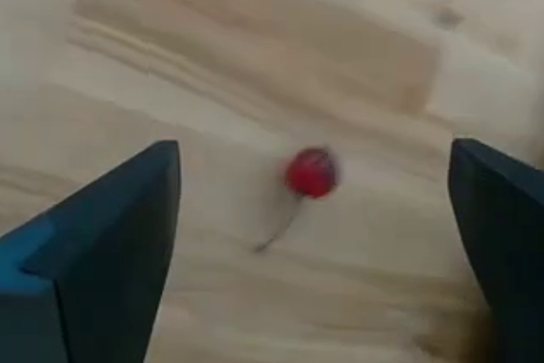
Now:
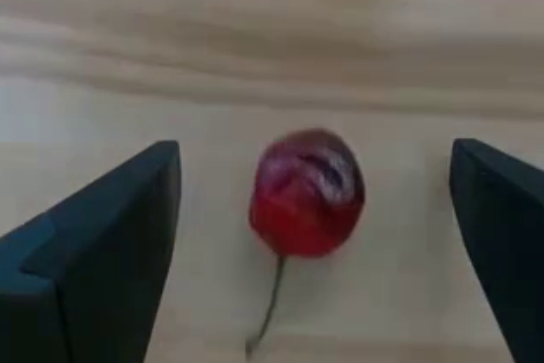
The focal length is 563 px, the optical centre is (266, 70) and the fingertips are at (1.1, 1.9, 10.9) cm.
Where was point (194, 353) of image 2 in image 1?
[215, 247]
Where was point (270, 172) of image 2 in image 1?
[308, 152]
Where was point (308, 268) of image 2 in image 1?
[311, 205]
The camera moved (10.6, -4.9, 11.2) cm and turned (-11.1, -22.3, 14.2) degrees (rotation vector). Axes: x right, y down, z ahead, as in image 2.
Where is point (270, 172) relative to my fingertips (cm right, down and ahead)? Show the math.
Match in image 1: (308, 152)
Lens distortion: small
Without the rotation = (308, 152) rotated by (11.1, 22.3, -14.2) degrees = (552, 1)
Disparity in x = 552 - 270 = 282 px
Pixels from centre = 552 - 266 = 286 px
Depth = (focal length · move right - pixels from centre · move ahead) / disparity = (563 · 10.6 - 286 · 11.2) / 282 = (5967.8 - 3203.2) / 282 = 2764.6 / 282 = 9.8 cm
Right of the camera = (x - centre x) · depth / focal length = (270 - 266) · 9.8 / 563 = 0.1 cm
Down from the camera = (y - centre y) · depth / focal length = (172 - 70) · 9.8 / 563 = 1.8 cm
Offset = (right, down, depth) - fingertips = (0.1, 1.8, 9.8) - (1.1, 1.9, 10.9) = (-1.0, -0.1, -1.1) cm
Would closing now pinch that exact spot? yes
